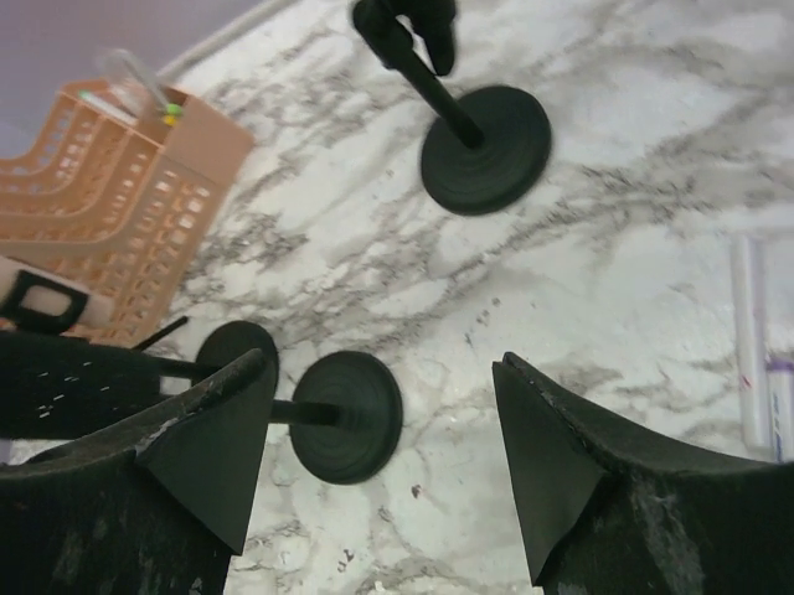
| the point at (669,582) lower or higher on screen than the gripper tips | lower |
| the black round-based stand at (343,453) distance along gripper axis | 7.7 cm |
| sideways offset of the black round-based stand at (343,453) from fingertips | 4.0 cm left |
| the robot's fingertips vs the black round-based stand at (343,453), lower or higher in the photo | higher |
